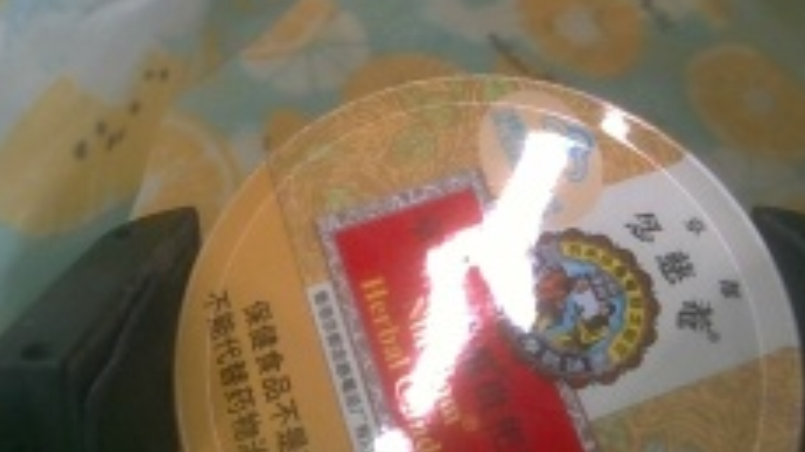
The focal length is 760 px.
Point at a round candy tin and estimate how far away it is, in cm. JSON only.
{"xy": [488, 369], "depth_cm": 7.3}
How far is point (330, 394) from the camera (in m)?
0.073
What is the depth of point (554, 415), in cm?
7.1
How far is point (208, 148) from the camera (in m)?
0.219
